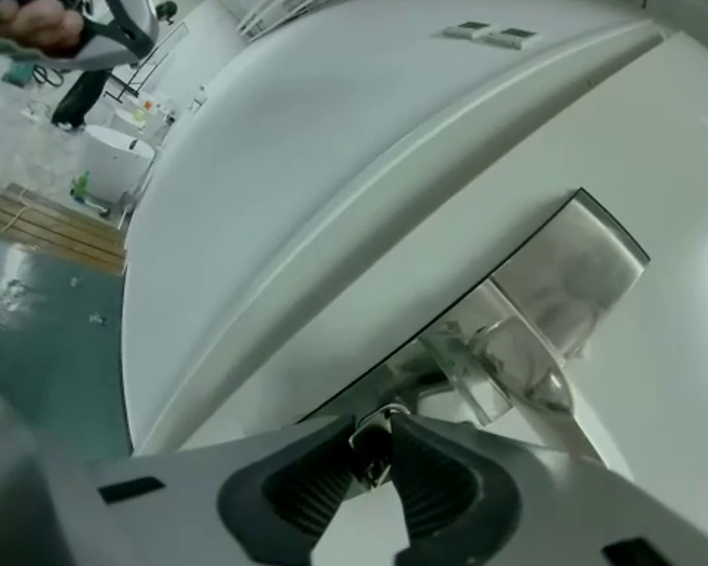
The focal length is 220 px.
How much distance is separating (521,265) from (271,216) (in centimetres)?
31.2

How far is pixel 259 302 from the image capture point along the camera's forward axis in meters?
0.246

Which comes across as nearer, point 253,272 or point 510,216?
point 510,216

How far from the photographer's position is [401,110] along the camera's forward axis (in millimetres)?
275

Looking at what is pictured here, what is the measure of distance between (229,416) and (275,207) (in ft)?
0.907

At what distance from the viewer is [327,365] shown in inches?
6.24

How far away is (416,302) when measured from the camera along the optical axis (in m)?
0.145

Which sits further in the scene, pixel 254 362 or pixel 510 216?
pixel 254 362

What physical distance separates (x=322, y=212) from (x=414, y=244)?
13.4 cm

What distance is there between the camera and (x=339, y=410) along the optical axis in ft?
0.467

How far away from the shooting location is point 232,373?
236mm

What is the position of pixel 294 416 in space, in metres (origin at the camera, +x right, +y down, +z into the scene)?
(-0.048, 0.104, 0.157)

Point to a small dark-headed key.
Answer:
(373, 445)

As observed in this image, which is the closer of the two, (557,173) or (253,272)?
(557,173)

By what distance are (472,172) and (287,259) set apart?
0.676 ft

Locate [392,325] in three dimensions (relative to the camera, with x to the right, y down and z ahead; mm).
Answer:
(26, 29, 147)

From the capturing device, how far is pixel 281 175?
34.5 cm

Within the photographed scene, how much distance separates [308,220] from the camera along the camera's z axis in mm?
276
